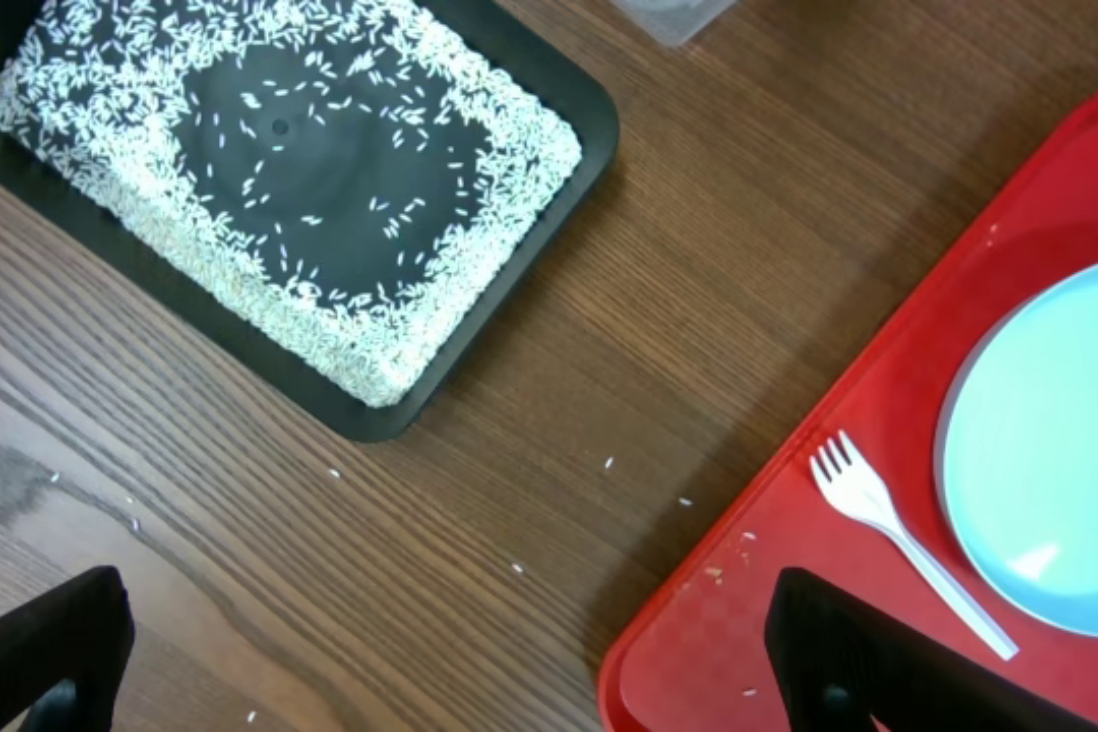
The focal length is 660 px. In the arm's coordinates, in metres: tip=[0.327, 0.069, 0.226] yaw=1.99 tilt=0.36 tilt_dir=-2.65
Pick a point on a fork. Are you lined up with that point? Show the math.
Fork: pixel (848, 480)
Spot straight below the gripper: (465, 387)
Error right in the image ≈ 0.192 m
Error up in the image ≈ -0.044 m
Image right, in the arm's axes = (cos(yaw), sin(yaw)) = (cos(1.99), sin(1.99)) = (-0.407, 0.913)
Image up, in the arm's axes = (-sin(yaw), cos(yaw)) = (-0.913, -0.407)
Move = error right * image right + error up * image up = 0.192 * (-0.407, 0.913) + (-0.044) * (-0.913, -0.407) = (-0.038, 0.193) m
Goal = tip + move = (0.327, 0.069) + (-0.038, 0.193) = (0.289, 0.262) m
Distance to move = sqrt((-0.038)^2 + 0.193^2) = 0.197 m
Lined up (within 0.02 m)? 0.197 >= 0.02, so no
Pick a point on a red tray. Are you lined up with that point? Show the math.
Red tray: pixel (686, 680)
Spot straight below the gripper: (465, 387)
Error right in the image ≈ 0.119 m
Error up in the image ≈ -0.154 m
Image right, in the arm's axes = (cos(yaw), sin(yaw)) = (cos(1.99), sin(1.99)) = (-0.407, 0.913)
Image up, in the arm's axes = (-sin(yaw), cos(yaw)) = (-0.913, -0.407)
Move = error right * image right + error up * image up = 0.119 * (-0.407, 0.913) + (-0.154) * (-0.913, -0.407) = (0.092, 0.171) m
Goal = tip + move = (0.327, 0.069) + (0.092, 0.171) = (0.419, 0.240) m
Distance to move = sqrt(0.092^2 + 0.171^2) = 0.194 m
Lined up (within 0.02 m)? 0.194 >= 0.02, so no
